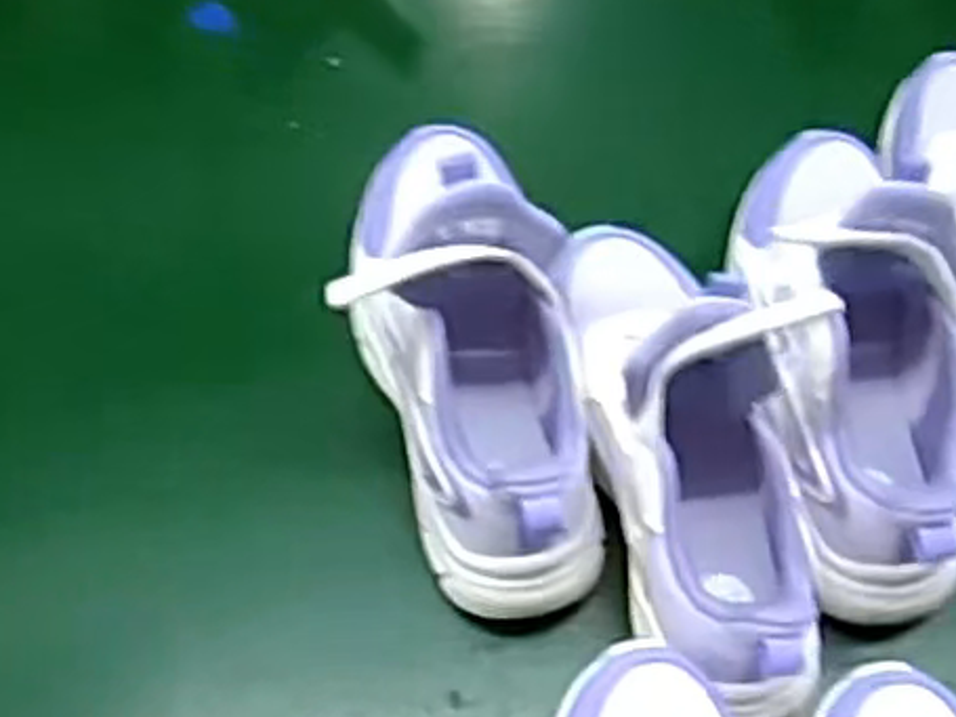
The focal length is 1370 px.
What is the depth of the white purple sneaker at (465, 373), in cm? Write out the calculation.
Edge pixels: (425, 127), (493, 624)
Actual size across the view ≈ 23.1 cm
Apparent size = √((493 - 425)² + (624 - 127)²) = 502 px
Depth = focal length · actual size / apparent size = 1370 · 23.1 / 502 = 63.0 cm
